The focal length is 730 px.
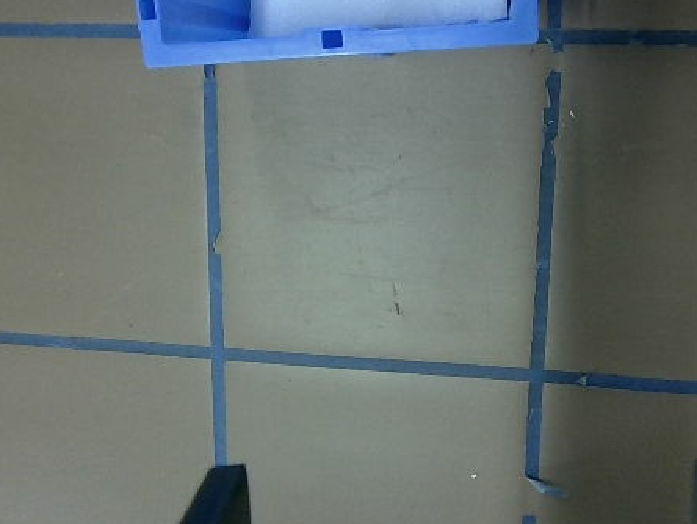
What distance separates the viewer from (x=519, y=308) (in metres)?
0.511

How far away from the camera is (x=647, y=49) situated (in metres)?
0.451

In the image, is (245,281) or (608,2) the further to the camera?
(245,281)

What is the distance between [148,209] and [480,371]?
0.893 feet

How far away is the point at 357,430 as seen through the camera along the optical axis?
0.560 meters

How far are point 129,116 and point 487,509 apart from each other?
394 millimetres

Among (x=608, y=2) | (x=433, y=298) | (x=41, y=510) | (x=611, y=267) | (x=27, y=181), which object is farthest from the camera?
(x=41, y=510)

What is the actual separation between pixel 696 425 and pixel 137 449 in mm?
427

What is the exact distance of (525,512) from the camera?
0.548 metres

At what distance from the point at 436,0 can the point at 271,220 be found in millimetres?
195

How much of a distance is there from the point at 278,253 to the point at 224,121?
0.102 meters

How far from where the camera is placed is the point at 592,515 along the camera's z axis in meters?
0.538

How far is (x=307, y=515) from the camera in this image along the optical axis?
0.587 m

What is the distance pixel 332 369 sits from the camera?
21.75 inches

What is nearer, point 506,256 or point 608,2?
point 608,2

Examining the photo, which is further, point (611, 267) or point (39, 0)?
point (39, 0)

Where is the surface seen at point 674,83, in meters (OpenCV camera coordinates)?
(0.212, -0.116, 0.453)

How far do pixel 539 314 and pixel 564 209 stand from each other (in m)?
0.077

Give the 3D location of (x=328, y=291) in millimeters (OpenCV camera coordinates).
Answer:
(-15, 21, 538)

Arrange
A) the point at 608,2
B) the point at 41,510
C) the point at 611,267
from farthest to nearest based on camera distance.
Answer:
the point at 41,510 → the point at 611,267 → the point at 608,2

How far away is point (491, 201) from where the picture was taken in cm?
49.7

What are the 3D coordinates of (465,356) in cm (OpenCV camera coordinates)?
(8.6, 6.9, 52.8)

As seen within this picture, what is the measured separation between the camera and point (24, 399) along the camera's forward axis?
614 mm
